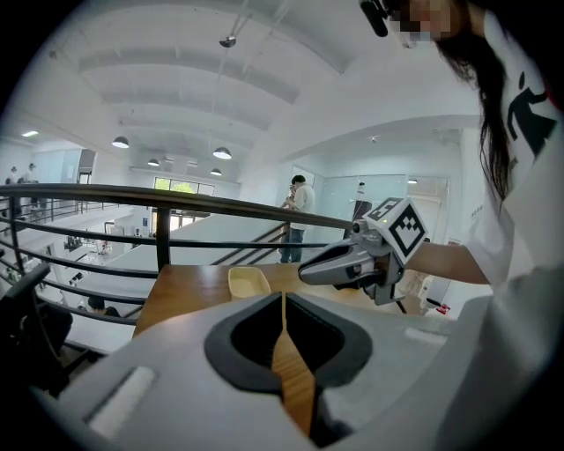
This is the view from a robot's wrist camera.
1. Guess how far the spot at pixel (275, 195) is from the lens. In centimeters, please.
310.8 cm
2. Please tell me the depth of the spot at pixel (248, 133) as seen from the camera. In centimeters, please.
340.4 cm
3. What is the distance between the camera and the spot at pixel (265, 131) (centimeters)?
332.9 cm
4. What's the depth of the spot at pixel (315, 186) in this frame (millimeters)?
3829 mm
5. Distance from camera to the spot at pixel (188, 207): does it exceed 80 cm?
nope
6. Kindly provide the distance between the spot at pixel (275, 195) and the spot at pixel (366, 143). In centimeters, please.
257.9 cm
